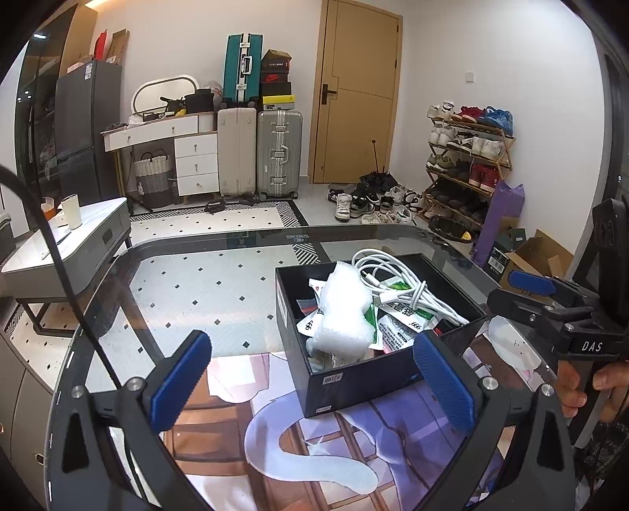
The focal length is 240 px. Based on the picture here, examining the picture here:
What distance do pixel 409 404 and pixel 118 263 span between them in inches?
18.89

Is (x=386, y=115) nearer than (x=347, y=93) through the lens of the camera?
No

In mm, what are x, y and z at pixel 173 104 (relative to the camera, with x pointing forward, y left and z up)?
(1365, 1104, 1233)

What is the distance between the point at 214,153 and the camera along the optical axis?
1578 millimetres

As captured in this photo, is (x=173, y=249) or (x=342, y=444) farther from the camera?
(x=173, y=249)

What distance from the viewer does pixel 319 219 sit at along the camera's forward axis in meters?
1.624

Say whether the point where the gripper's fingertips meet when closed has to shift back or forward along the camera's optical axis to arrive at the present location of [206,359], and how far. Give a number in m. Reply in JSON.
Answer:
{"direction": "back", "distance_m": 0.036}

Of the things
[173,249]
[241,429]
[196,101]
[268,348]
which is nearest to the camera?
[241,429]

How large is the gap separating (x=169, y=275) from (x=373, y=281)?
0.332 m

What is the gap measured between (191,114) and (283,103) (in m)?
0.712

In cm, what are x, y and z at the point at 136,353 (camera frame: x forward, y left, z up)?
(22.1, 21.6, -11.3)

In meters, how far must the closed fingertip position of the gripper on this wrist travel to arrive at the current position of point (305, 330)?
0.048

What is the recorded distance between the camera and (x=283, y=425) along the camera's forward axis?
0.161 m

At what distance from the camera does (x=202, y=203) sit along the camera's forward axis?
175.1cm

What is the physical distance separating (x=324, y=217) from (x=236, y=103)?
1.097 m

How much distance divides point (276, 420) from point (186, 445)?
0.079 meters

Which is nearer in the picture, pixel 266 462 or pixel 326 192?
pixel 266 462

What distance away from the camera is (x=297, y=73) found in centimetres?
173.7

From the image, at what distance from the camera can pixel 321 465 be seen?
5.24 inches

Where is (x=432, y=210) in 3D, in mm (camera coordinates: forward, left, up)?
(1806, -991, 423)

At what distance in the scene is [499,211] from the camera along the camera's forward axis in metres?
1.082

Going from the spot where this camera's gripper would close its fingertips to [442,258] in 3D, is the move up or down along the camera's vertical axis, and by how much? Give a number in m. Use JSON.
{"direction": "up", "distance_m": 0.041}

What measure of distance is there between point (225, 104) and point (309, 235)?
63.61 inches

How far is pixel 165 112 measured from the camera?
4.416 ft

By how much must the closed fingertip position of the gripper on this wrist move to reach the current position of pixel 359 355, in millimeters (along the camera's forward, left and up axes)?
(18, -30, -27)

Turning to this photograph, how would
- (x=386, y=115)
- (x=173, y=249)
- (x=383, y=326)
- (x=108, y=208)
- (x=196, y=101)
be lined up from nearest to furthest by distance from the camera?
(x=383, y=326), (x=173, y=249), (x=108, y=208), (x=196, y=101), (x=386, y=115)

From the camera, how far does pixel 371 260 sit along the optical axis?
0.236 metres
